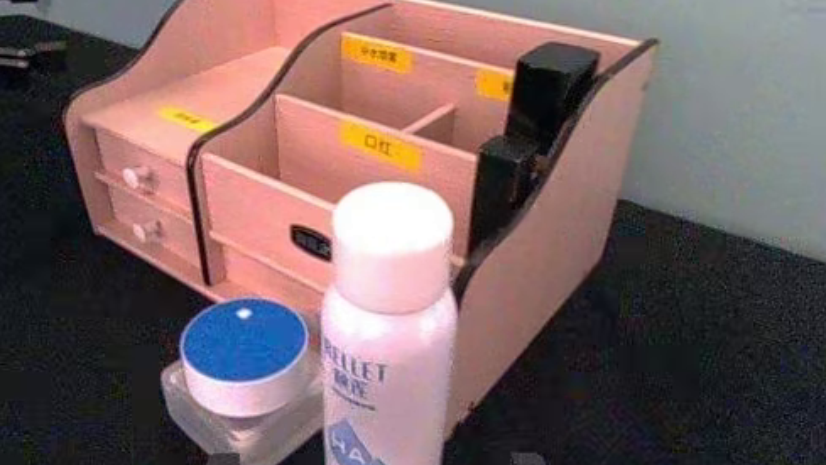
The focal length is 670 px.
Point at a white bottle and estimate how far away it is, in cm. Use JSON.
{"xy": [387, 310], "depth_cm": 19.3}
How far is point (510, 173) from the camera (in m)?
0.271
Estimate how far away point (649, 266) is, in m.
0.411
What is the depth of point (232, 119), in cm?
39.9
